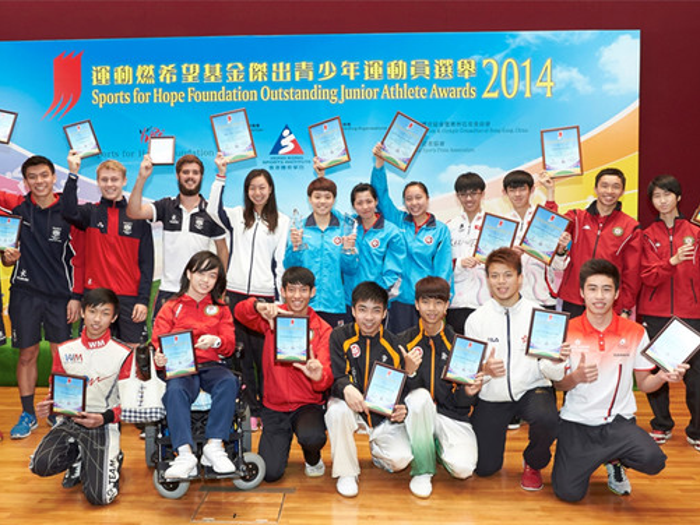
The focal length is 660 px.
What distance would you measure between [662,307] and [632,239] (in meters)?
0.47

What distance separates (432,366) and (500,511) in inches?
30.6

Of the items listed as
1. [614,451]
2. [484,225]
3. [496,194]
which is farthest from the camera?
[496,194]

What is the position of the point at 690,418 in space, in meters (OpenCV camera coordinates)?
(2.24, 1.02, 4.40)

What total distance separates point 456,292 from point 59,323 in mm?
2629

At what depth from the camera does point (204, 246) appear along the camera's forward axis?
14.0 ft

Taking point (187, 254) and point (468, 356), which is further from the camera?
point (187, 254)

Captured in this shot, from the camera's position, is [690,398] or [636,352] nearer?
[636,352]

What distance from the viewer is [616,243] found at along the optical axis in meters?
4.25

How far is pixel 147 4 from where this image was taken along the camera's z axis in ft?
18.8

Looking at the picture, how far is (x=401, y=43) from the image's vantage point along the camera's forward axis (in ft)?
18.3

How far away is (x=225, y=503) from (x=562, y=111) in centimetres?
414

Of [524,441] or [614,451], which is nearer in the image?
[614,451]

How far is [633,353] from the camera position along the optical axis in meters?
3.36

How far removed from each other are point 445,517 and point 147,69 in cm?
439

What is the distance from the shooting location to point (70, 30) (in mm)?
5732

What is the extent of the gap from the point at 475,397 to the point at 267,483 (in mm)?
1198

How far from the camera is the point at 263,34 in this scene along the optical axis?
572 centimetres

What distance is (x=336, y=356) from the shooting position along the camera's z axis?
3486 millimetres

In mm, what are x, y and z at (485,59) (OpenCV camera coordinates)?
(1134, -1703, 5581)

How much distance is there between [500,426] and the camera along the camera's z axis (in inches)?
141

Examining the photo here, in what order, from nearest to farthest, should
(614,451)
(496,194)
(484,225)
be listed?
(614,451), (484,225), (496,194)

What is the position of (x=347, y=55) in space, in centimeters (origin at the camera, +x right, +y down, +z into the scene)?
(-2, -176, 561)
